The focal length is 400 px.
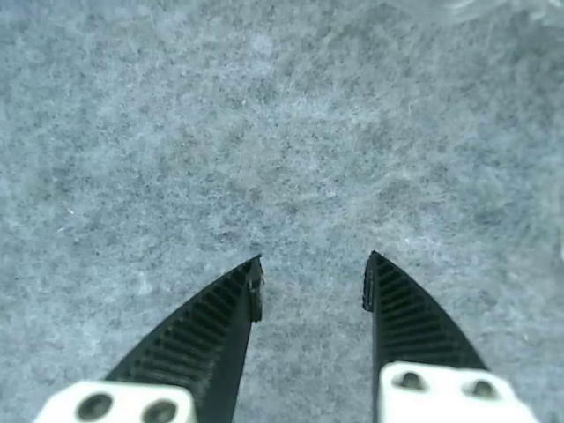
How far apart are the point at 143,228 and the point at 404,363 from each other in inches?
3.74

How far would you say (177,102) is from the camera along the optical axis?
0.128 m

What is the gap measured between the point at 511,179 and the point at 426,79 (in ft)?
0.126

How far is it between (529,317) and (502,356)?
0.60 inches

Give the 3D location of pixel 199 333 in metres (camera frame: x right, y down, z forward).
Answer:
(-0.020, 0.029, 0.096)

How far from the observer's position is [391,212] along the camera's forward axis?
0.408ft

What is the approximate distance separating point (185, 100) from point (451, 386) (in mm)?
106

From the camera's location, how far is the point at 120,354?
14.7 cm

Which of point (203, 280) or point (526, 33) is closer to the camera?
point (526, 33)

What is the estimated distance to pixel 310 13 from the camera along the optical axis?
0.386 ft

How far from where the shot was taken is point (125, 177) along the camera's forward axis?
13.5cm

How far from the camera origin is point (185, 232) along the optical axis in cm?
13.5

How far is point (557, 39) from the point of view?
0.110m

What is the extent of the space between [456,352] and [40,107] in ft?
0.475

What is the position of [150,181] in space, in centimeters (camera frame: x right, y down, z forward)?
(-4.4, -1.0, 13.4)

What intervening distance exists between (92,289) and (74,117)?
0.198ft

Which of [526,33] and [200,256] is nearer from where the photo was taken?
[526,33]

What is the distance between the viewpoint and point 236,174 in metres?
0.129

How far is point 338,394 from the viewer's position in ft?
0.454

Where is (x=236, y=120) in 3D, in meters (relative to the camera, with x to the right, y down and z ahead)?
(-0.014, -0.029, 0.126)

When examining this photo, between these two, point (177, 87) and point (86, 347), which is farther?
point (86, 347)
